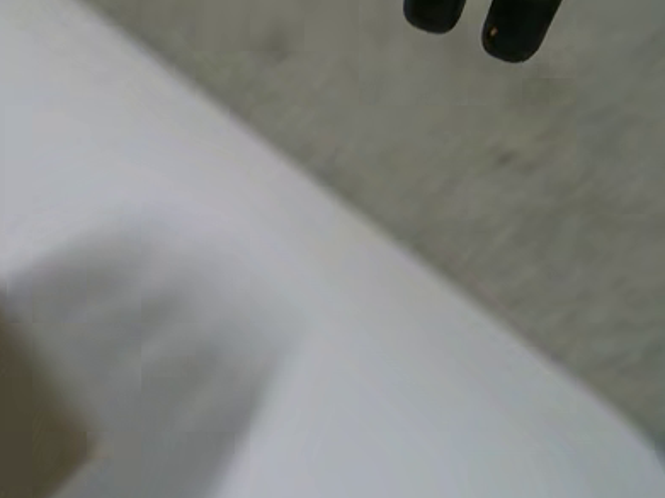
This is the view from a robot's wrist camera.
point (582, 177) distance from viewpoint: 54 cm
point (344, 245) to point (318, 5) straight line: 19 cm
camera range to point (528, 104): 53 cm
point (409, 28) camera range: 52 cm
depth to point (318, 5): 53 cm
